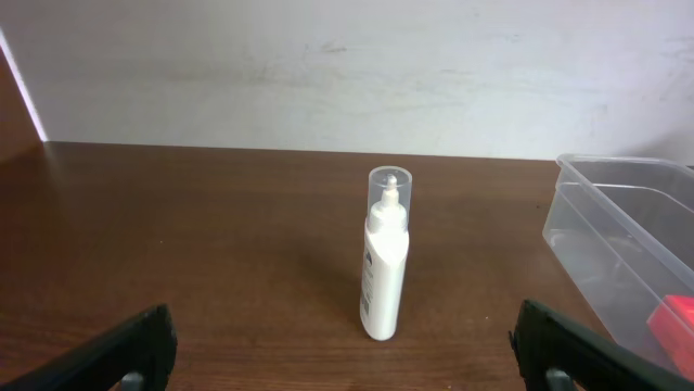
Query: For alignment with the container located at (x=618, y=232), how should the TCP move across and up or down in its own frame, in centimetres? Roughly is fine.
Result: Right by 23cm; down by 8cm
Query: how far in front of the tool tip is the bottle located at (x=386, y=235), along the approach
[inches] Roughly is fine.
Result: About 5in
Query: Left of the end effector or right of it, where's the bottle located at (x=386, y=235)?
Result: Right
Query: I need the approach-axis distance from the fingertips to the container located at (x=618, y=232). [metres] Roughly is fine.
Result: About 0.18m
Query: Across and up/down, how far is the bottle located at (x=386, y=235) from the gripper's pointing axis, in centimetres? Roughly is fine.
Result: Right by 3cm; down by 6cm
